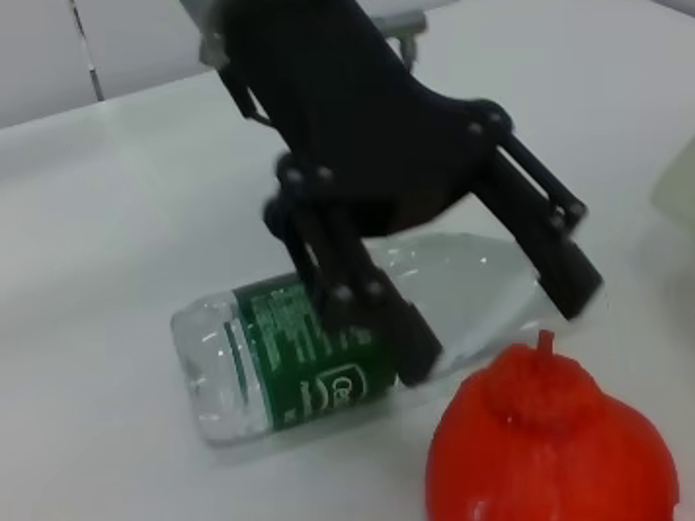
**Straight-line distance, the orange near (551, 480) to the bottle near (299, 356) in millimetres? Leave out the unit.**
130

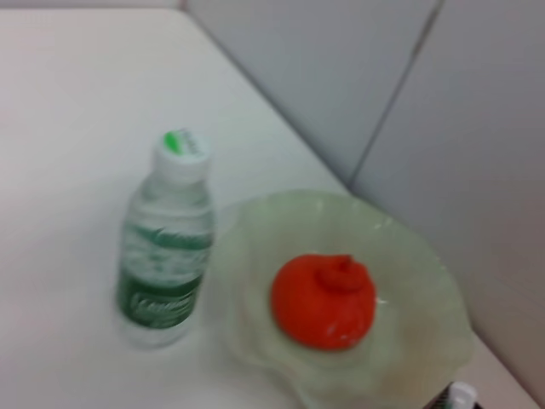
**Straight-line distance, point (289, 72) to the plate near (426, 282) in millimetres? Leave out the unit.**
314

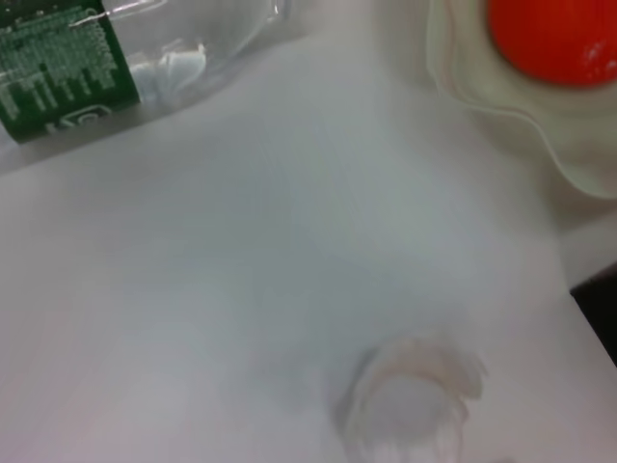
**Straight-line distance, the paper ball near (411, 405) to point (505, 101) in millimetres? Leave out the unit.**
160

